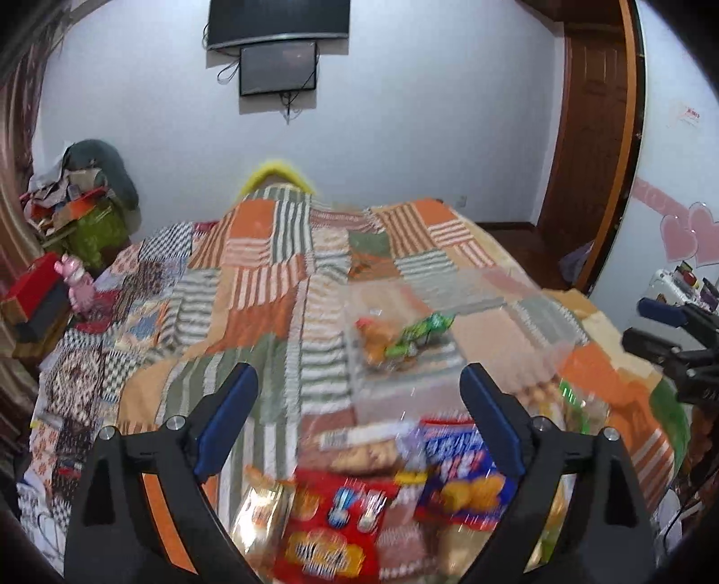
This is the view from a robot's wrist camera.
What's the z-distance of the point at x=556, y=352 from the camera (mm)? 302 millimetres
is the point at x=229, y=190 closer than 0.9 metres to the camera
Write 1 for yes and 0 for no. 0
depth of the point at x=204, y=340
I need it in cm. 44.0 centimetres
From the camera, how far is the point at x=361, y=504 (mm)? 169 millimetres
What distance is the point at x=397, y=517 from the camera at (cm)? 17.4 centimetres
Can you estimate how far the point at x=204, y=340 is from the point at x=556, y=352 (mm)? 569 millimetres
